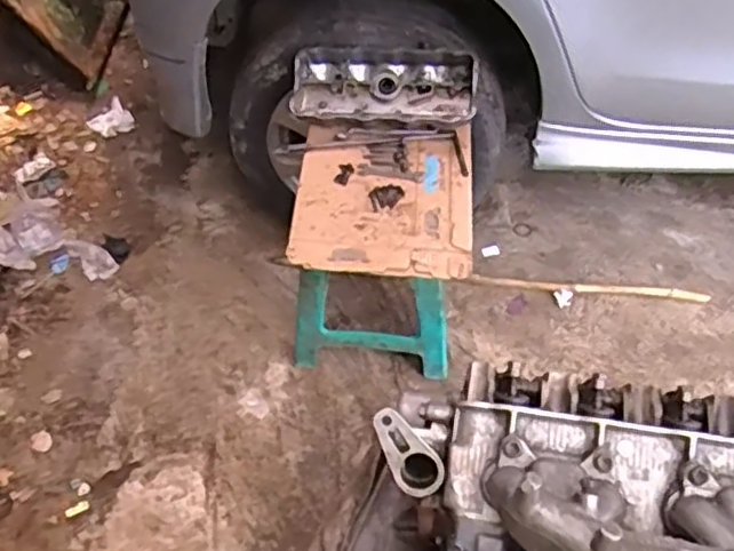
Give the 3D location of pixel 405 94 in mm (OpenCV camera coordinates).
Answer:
(69, -324, 1323)

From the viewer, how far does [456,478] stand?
60.8cm

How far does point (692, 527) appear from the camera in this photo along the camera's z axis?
0.55 metres

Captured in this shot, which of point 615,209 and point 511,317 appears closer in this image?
point 511,317

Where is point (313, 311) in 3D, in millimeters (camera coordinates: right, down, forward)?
(-102, 69, 1412)

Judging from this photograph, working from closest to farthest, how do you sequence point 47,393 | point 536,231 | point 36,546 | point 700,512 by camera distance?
point 700,512 → point 36,546 → point 47,393 → point 536,231

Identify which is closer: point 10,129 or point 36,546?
point 36,546

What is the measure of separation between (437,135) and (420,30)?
206 mm

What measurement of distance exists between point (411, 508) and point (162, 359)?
2.791 feet

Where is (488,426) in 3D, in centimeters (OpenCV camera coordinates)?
(10.1, 12.6, 61.3)

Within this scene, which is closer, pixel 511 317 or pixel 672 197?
pixel 511 317

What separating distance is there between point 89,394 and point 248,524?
41.5 cm

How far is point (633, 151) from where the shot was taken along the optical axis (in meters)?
1.46

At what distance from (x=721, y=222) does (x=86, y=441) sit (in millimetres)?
1511

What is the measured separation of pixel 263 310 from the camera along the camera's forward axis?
1.65 m

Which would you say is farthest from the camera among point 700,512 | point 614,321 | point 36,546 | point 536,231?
point 536,231

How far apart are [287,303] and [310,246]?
1.675ft

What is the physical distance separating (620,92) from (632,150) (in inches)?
5.01

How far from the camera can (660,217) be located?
5.881ft

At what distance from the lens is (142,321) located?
5.107 feet

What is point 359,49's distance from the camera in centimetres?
130.8

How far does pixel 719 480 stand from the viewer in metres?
0.58

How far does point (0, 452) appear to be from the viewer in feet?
4.54
